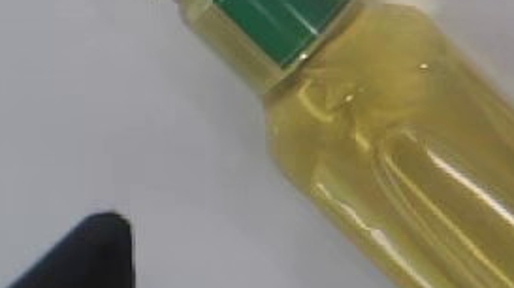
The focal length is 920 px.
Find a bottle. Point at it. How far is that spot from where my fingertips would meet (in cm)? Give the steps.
Where the fingertips would meet: at (343, 276), depth ≈ 12.0 cm
Bottle: at (390, 130), depth ≈ 24.7 cm
Forward = object depth − fingertip depth = 24.7 − 12.0 = 12.7 cm
Right of the fingertips ≈ 1.5 cm
Down from the fingertips ≈ -0.6 cm
Total distance = √(forward² + right² + down²) = √(12.7² + 1.5² + (-0.6)²) = 12.8 cm
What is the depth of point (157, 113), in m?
0.30
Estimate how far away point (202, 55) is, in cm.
29.7
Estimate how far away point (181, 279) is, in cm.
30.5
